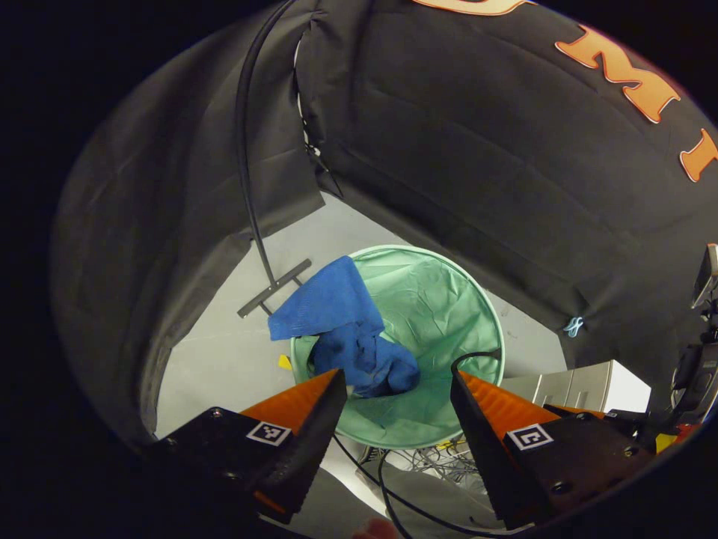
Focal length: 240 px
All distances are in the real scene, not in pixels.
Distance between the point at (422, 138) and the point at (285, 254) please
Reply in plain English.
Answer: The point at (422, 138) and the point at (285, 254) sit about 62.2 cm from each other.
Camera distance of the point at (567, 226)? Reply in plain English.
Answer: The point at (567, 226) has a depth from the camera of 52.4 cm.
How far off is the point at (401, 132) from the point at (567, 226)? Reply in plain English.
Answer: Measured point to point, the point at (567, 226) and the point at (401, 132) are 61.8 cm apart.
Work out which of the point at (422, 138) and the point at (285, 254) is closer to the camera. Reply in plain English.
Answer: Checking the point at (422, 138) against the point at (285, 254), the one with less depth is the point at (422, 138).
I need to know which is nearer the camera, the point at (401, 132) or the point at (212, 289). Reply in plain English.
Answer: Of the two, the point at (401, 132) and the point at (212, 289), the one nearest the camera is the point at (401, 132).
Please report the distance between the lens and the point at (318, 249). Reply in plain English.
Answer: The camera depth at the point at (318, 249) is 85.8 cm.
